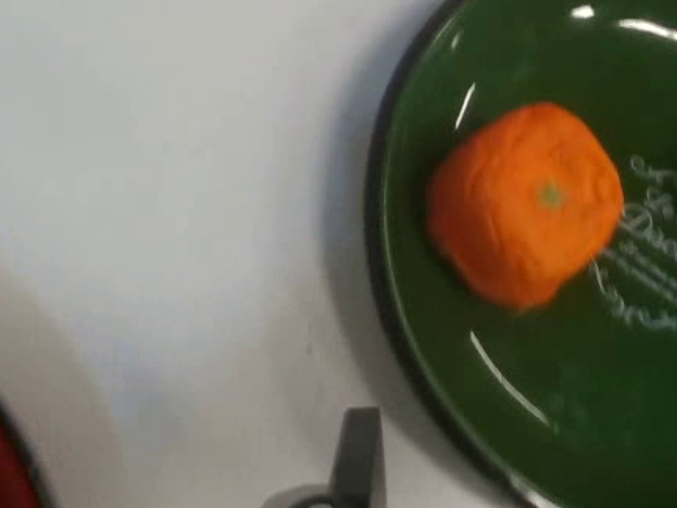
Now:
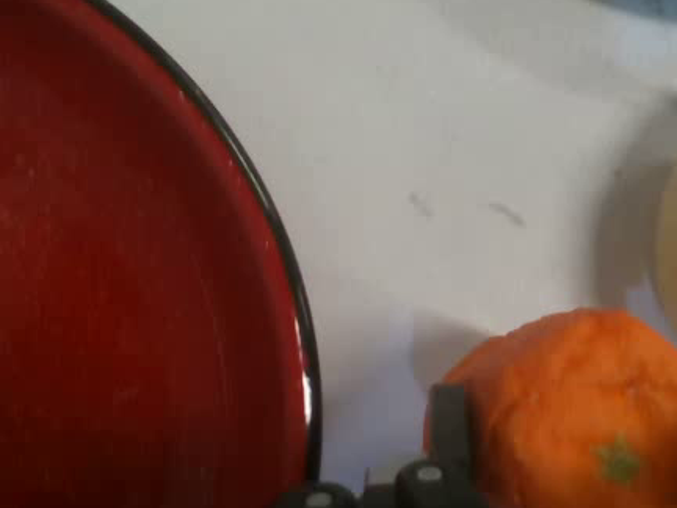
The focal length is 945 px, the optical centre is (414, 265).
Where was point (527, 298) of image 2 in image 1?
out of view
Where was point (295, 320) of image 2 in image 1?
out of view
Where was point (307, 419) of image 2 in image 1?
out of view
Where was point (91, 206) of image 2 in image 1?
out of view
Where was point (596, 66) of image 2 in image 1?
out of view
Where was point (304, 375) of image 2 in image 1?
out of view
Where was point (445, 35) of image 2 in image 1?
[308, 464]
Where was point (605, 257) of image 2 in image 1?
out of view
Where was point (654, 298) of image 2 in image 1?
out of view
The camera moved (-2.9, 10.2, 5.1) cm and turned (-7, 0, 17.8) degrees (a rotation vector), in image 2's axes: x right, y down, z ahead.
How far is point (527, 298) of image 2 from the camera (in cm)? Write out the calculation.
Same point in image 1: out of view, so can't triangulate
Estimated depth ≈ 26.9 cm
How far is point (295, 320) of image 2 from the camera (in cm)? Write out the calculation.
Same point in image 1: out of view, so can't triangulate
Estimated depth ≈ 21.5 cm
